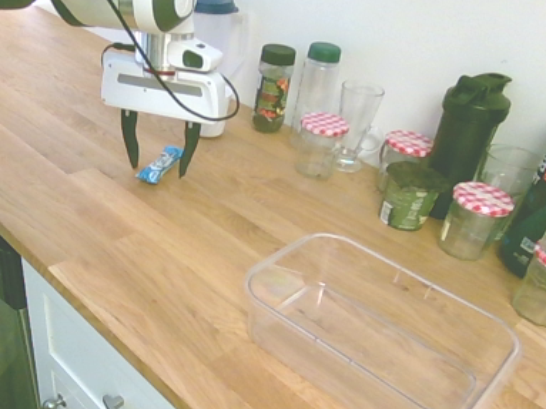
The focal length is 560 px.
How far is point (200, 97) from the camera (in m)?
0.831
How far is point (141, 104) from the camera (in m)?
0.868
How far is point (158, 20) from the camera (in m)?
0.698
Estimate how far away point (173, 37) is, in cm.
78.8
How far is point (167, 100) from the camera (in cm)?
85.0
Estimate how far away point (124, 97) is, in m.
0.872
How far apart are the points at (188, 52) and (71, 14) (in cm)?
16.5
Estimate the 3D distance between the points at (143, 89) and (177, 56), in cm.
8.6
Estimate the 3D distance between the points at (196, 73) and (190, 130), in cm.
9.1
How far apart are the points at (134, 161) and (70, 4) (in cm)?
27.4
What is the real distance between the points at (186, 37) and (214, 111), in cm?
11.1
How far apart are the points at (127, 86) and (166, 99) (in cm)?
6.6
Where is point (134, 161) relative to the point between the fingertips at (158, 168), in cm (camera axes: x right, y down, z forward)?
-4.0, -1.2, -0.2
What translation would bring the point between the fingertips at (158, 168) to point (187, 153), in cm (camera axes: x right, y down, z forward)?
4.9, -1.7, -4.4
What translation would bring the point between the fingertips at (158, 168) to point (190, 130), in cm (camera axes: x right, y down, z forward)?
5.5, -4.9, -6.3
